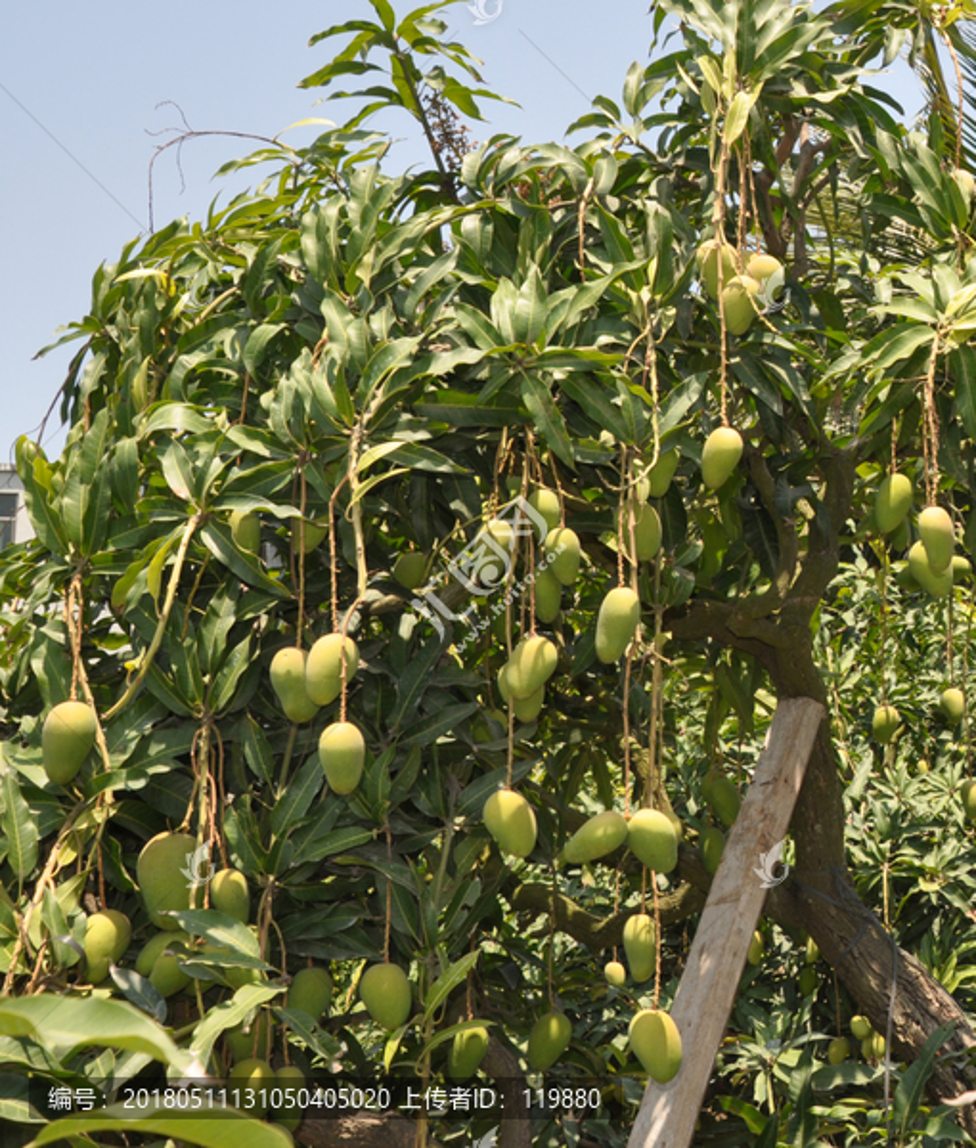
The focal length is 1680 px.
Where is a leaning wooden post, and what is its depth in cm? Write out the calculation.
Position in the image: (728, 928)
Edge pixels: (659, 1147), (800, 699)
Span in pixels = sqrt((800 - 659)^2 + (1147 - 699)^2) = 470 px
True span ≈ 64.0 cm
Depth = focal length * true span / span in pixels = 1680 * 64.0 / 470 = 228.8 cm
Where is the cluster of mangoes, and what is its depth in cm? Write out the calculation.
Position in the image: (737, 284)
Edge pixels: (703, 243), (758, 312)
Span in pixels = sqrt((758 - 703)^2 + (312 - 243)^2) = 88 px
True span ≈ 10.6 cm
Depth = focal length * true span / span in pixels = 1680 * 10.6 / 88 = 202.4 cm
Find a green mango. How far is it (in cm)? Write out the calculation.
Position in the image: (165, 877)
Edge pixels: (161, 927), (171, 833)
Span in pixels = sqrt((171 - 161)^2 + (927 - 833)^2) = 95 px
True span ≈ 10.7 cm
Depth = focal length * true span / span in pixels = 1680 * 10.7 / 95 = 189.2 cm
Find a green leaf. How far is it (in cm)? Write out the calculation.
Position in the image: (39, 496)
Edge pixels: (22, 435), (56, 553)
Span in pixels = sqrt((56 - 22)^2 + (553 - 435)^2) = 123 px
True span ≈ 15.0 cm
Depth = focal length * true span / span in pixels = 1680 * 15.0 / 123 = 204.9 cm
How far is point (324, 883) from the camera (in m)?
2.009
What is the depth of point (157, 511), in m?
1.964
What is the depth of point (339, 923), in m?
2.003
